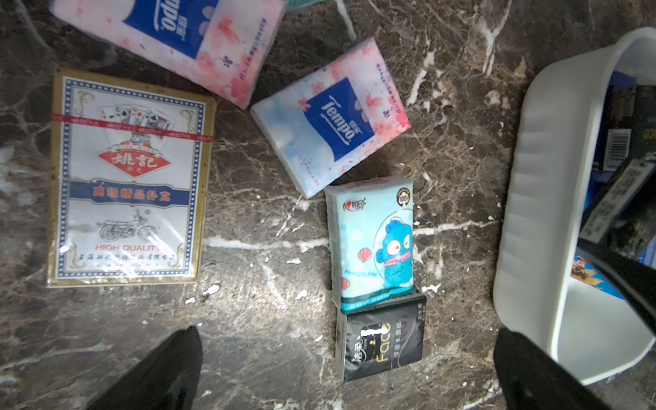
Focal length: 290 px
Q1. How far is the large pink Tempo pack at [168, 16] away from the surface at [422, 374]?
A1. It comes to 283mm.

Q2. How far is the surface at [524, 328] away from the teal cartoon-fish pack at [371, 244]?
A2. It comes to 149mm.

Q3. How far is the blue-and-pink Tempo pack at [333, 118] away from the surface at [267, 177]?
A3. It comes to 54mm.

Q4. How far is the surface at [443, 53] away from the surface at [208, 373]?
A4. It comes to 248mm.

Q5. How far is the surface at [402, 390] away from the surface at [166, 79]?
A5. It comes to 266mm.

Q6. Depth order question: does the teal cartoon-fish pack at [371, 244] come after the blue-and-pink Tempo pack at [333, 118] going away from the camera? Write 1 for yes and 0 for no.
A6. 1

